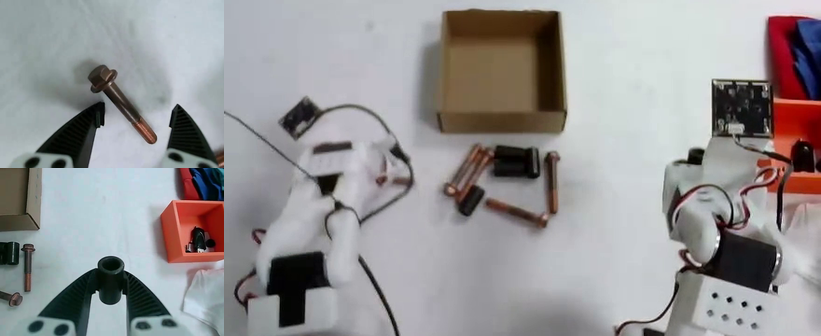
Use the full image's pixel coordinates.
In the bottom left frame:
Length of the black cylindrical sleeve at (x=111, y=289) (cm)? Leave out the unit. 4.3
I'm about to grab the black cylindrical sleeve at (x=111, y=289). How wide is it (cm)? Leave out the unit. 2.1
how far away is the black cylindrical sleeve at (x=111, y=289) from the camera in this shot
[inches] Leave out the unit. 5.0
